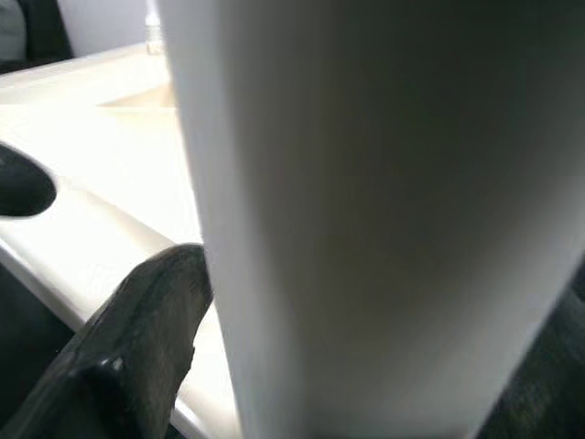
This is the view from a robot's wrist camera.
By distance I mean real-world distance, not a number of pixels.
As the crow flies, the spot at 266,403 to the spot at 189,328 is 2.1 cm.
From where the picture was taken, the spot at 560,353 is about 6.1 cm away.
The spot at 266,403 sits 7.1 cm from the camera.
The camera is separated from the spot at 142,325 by 6.0 cm.
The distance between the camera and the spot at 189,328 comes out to 7.6 cm.
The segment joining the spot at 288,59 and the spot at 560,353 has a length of 6.2 cm.
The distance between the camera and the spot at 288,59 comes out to 4.4 cm.
